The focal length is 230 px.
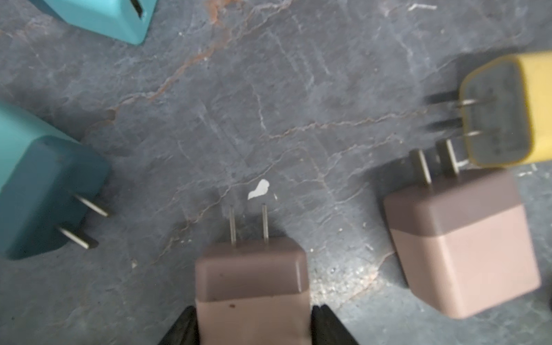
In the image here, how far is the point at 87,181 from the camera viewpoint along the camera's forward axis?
8.6cm

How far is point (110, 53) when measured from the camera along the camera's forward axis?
0.335 ft

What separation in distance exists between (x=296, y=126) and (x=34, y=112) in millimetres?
119

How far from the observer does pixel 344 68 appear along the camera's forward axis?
0.12m

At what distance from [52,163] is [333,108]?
0.375 ft

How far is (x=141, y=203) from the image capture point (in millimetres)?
100

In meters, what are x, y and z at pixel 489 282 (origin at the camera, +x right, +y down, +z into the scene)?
(0.078, 0.038, 0.091)

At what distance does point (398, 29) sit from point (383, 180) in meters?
0.07

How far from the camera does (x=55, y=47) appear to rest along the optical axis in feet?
0.32

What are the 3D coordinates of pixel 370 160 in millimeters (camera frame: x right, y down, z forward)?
(45, -5, 116)

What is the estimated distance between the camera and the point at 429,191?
9.7 cm

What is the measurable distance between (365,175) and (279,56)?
67 millimetres

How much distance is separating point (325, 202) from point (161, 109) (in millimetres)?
86

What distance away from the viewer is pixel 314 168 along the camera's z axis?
11.2 cm

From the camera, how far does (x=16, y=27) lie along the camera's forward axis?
0.10 meters

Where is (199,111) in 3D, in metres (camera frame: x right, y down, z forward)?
(-0.036, -0.026, 0.106)

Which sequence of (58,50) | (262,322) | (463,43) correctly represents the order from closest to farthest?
(262,322), (58,50), (463,43)

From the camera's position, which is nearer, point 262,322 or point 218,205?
point 262,322

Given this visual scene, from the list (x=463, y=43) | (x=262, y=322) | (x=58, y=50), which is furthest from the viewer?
(x=463, y=43)

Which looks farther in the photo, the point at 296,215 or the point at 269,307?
the point at 296,215

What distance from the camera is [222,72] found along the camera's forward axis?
109 mm

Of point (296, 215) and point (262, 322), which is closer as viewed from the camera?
point (262, 322)

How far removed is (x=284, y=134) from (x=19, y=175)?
9.9 cm
